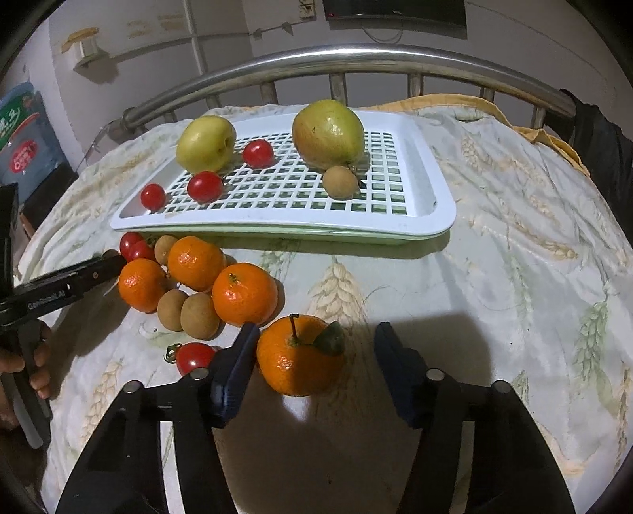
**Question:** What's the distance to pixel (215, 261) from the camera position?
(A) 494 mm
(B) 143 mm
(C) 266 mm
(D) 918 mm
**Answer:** B

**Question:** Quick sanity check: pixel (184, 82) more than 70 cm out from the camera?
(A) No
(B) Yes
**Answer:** A

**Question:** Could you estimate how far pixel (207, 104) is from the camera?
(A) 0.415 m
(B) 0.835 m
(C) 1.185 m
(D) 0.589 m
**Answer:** A

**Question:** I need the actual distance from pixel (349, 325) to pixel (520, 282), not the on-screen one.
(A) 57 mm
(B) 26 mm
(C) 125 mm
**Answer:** C

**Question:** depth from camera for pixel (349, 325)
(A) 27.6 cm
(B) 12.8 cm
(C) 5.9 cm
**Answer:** B

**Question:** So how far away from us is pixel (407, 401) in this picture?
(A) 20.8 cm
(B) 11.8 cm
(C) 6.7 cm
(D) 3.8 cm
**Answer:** C

